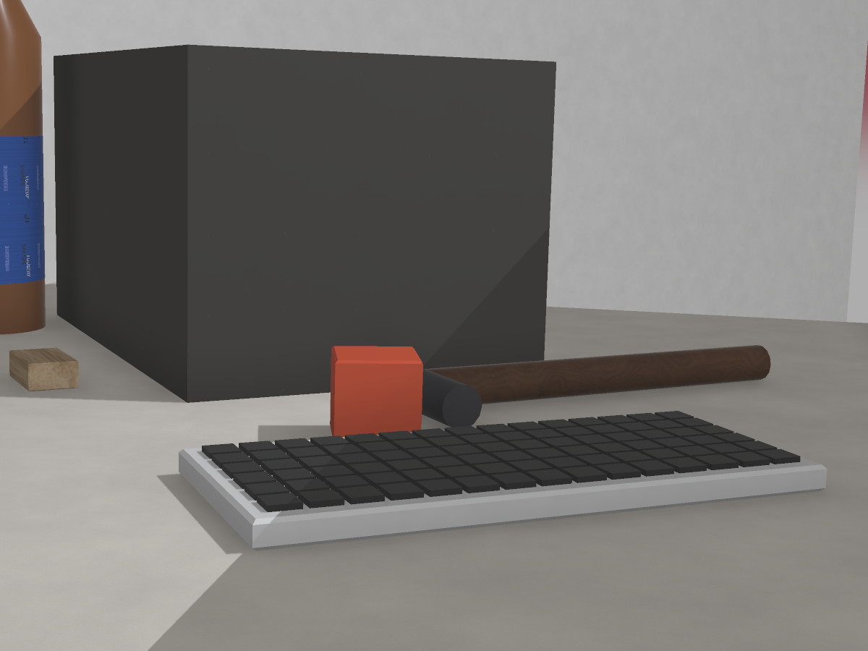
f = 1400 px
Which one is closer to the lens, the spot at column 533, row 120 or the cube at column 375, row 390, in this image?
Answer: The cube at column 375, row 390.
camera to the block at column 43, row 369 distance pls
Answer: 89.5 centimeters.
When you look at this photo, can you tell me which of the two, the keyboard at column 483, row 476 or the hammer at column 581, row 378, is positioned farther away from the camera that took it?
Answer: The hammer.
What's the camera's distance to the spot at column 197, row 84?
Answer: 84.6 centimeters.
From this vantage point, how far off is the spot at column 68, row 301?
Answer: 116.5 centimeters.
Which one is farther, camera-wise: the spot at column 82, row 490 or the spot at column 494, row 373?
Answer: The spot at column 494, row 373.
Which is closer to the camera if you compare the spot at column 58, row 64 and the spot at column 315, row 163?
Answer: The spot at column 315, row 163.
